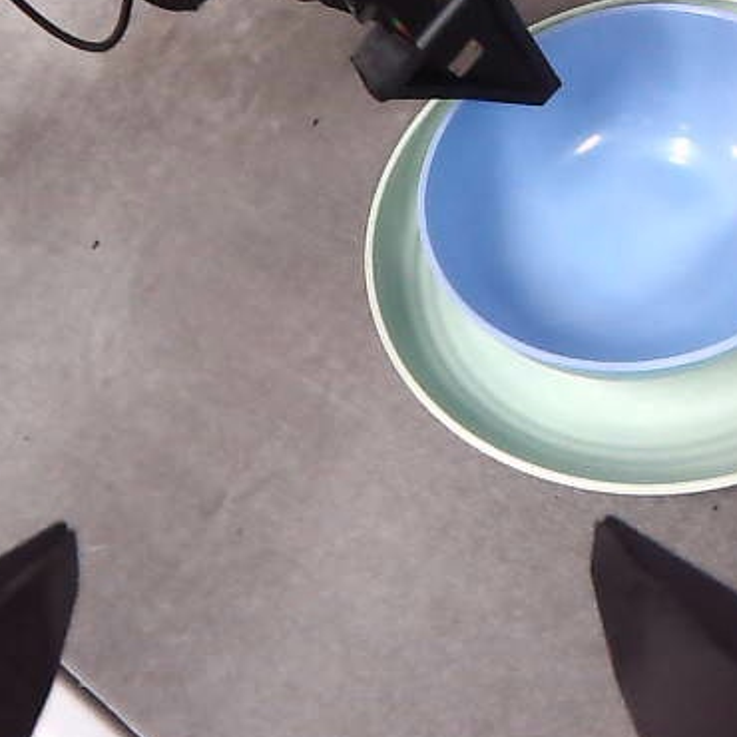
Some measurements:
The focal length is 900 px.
forward distance from fingertips along the approach axis to the blue bowl at pixel (638, 188): 24.7 centimetres
side shift to align with the blue bowl at pixel (638, 188): right by 11.9 centimetres
required lateral move for the green plate at pixel (678, 427): right
